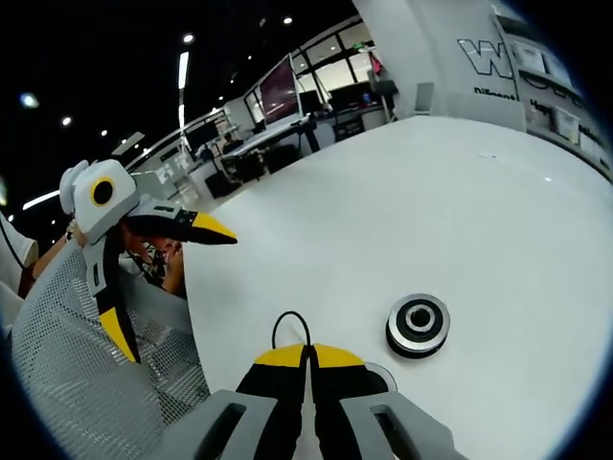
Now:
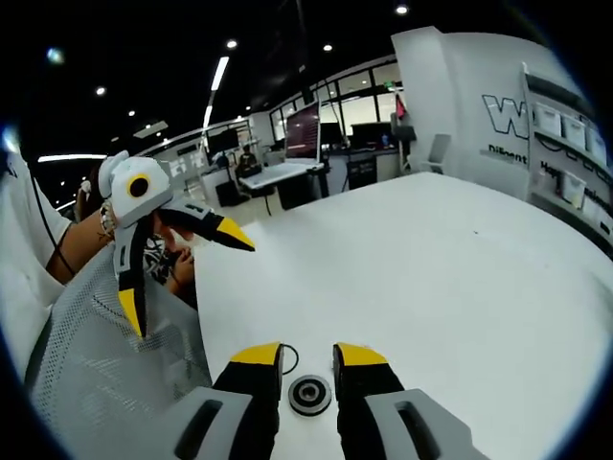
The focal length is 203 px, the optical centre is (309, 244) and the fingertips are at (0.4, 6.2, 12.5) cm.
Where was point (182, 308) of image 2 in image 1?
[171, 303]
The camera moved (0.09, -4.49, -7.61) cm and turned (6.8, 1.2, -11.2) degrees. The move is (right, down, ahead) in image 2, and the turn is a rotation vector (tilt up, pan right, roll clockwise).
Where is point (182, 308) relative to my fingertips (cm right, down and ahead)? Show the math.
Same point in image 1: (171, 303)
Lens distortion: too large to triangulate
Depth by eye ≈ 27.9 cm
Right of the camera ≈ -21.1 cm
Down from the camera ≈ 10.7 cm
Offset = (right, down, depth) - fingertips = (-21.1, 10.7, 27.9) - (0.4, 6.2, 12.5) = (-21.5, 4.5, 15.4) cm
Would the fingertips close on that exact spot? no
